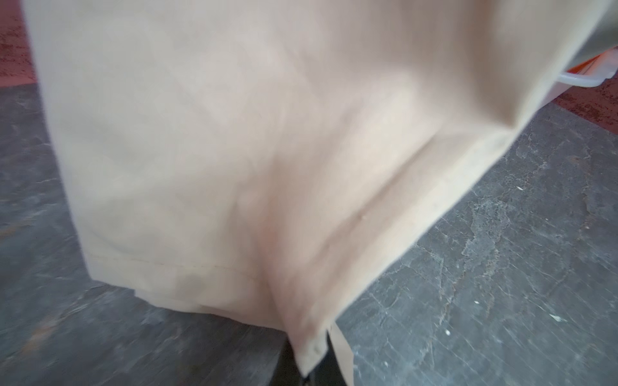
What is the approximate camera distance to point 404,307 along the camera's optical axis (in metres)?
0.168

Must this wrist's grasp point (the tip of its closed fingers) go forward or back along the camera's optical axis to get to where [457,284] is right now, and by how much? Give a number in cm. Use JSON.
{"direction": "forward", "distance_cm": 8.9}

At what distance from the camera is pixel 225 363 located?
139 millimetres

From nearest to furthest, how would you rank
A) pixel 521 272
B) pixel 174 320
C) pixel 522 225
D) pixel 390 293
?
1. pixel 174 320
2. pixel 390 293
3. pixel 521 272
4. pixel 522 225

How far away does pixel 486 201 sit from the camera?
0.241 metres

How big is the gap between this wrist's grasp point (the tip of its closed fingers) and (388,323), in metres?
0.099

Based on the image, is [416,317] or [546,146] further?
[546,146]

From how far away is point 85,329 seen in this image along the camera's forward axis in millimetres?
144

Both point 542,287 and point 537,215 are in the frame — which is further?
point 537,215

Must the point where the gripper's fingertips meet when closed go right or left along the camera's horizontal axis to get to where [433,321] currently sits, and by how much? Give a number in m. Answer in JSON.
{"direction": "right", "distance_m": 0.096}

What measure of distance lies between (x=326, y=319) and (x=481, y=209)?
23.7 cm

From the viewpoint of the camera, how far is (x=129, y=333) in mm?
144

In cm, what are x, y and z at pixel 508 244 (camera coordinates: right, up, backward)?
(19.5, -4.8, -21.0)

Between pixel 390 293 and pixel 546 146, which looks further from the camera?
pixel 546 146

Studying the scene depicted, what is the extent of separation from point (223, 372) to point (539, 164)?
0.417 metres

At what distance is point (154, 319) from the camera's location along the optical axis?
0.492 feet

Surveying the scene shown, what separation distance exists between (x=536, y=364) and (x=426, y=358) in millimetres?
79

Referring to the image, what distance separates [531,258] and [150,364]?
31.9 centimetres

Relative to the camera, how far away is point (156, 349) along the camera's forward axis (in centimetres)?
14.0

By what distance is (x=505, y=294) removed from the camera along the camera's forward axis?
18.1 cm

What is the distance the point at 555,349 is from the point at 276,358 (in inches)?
7.98

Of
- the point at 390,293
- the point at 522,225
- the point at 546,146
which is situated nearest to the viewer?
the point at 390,293

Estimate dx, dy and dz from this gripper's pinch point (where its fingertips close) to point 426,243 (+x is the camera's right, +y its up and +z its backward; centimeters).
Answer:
(11.3, 0.6, -11.0)

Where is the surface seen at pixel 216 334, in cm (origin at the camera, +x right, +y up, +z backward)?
(-6.1, -9.1, -14.7)

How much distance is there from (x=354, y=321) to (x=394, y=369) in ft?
0.115

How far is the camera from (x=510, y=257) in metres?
0.202

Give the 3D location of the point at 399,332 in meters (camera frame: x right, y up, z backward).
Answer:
(0.067, -0.095, -0.157)
